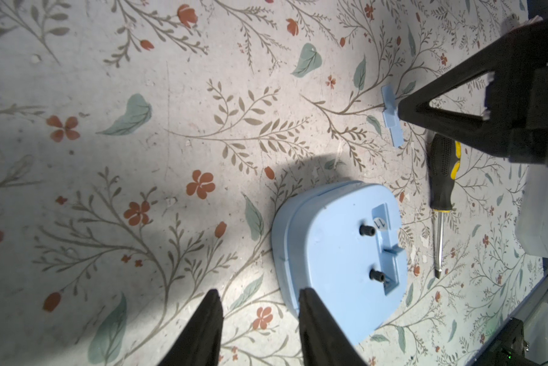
Q: Move the jaws to point at the screwdriver at (446,149): how far each way?
A: That's 19.7 cm right and 2.1 cm up.
Q: Determine if the end effector, advanced 9 cm along its pointing direction, would still be short of the screwdriver at (446,149). Answer yes or no.
A: yes
